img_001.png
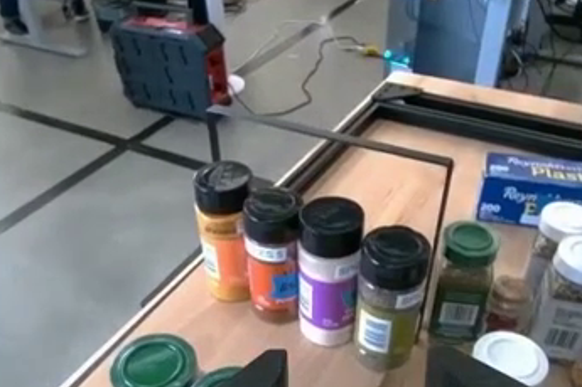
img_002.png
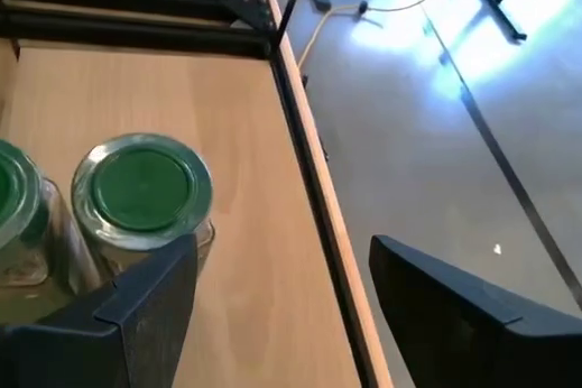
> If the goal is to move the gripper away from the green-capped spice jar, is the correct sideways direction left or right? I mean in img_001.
Right.
